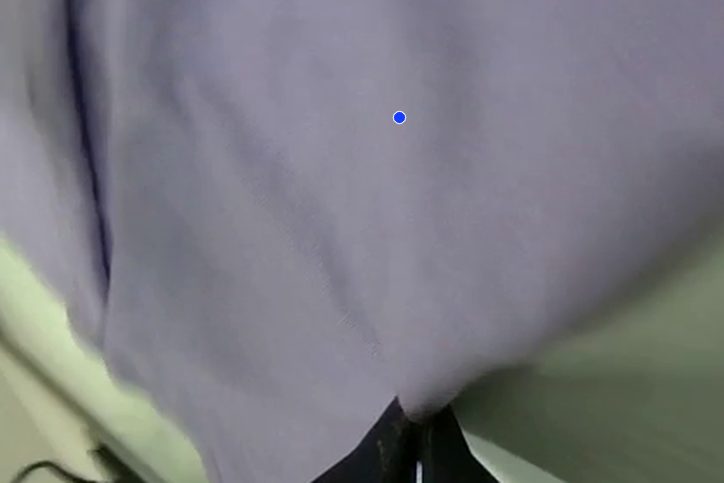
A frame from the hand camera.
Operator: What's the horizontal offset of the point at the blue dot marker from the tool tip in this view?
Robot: Around 0.2 cm to the left.
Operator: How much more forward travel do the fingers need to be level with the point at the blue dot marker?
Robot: 1.2 cm along the approach axis.
